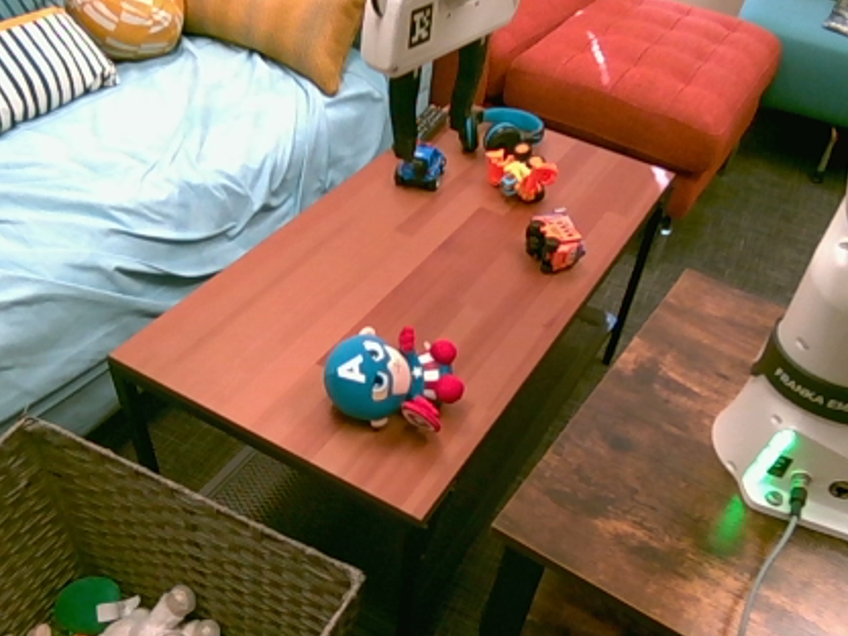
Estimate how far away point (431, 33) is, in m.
0.68
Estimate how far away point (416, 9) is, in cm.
65.1
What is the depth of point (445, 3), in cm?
67.8
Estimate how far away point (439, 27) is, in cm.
68.3
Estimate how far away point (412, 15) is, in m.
0.65
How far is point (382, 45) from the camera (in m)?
0.65
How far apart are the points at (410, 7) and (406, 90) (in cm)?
8.0
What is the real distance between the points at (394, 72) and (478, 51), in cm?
14.0
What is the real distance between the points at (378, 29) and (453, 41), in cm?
9.4
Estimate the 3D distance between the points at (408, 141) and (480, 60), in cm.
11.2
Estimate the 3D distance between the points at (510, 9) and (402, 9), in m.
0.17
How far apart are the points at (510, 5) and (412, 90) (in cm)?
14.4
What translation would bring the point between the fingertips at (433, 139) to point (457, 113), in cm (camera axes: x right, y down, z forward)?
2.5, -3.1, 1.3
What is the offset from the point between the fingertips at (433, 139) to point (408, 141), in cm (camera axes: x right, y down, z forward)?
-2.3, 1.8, -4.6
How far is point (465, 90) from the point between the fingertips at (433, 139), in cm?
5.6
